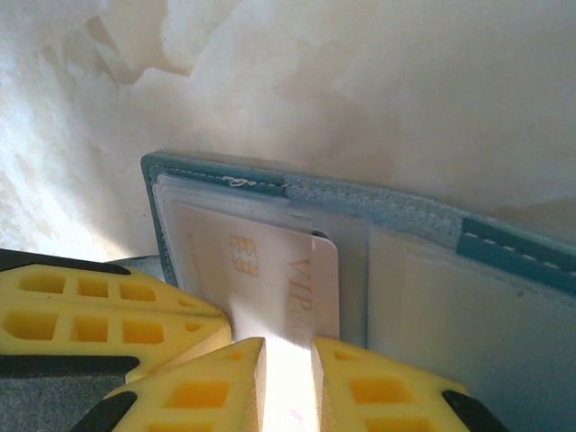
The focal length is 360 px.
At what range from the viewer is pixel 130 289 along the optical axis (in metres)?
0.11

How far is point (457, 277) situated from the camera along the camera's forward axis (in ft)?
0.23

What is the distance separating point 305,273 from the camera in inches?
3.37

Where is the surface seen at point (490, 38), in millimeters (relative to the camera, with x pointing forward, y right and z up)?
(54, 31, 28)

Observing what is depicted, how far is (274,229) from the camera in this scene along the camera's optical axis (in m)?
0.09

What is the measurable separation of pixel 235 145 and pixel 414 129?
47 mm

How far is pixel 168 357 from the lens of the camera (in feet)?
0.27

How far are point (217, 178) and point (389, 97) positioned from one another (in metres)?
0.05

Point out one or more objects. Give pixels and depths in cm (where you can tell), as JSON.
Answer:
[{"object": "gold chip", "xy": [244, 254], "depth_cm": 9.7}, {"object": "pale credit card", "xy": [269, 270], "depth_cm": 9.3}, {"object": "clear sleeve", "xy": [224, 202]}]

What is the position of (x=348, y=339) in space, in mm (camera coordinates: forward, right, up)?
(88, 15, -30)

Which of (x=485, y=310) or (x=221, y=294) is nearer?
(x=485, y=310)

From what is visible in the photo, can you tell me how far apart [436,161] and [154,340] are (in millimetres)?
82

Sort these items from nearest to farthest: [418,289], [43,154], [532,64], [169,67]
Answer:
1. [532,64]
2. [418,289]
3. [169,67]
4. [43,154]

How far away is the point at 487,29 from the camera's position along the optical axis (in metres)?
0.05

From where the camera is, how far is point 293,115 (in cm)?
8.0

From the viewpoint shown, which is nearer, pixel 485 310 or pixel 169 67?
pixel 485 310

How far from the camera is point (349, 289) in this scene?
0.270 feet

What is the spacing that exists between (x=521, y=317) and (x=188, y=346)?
75mm
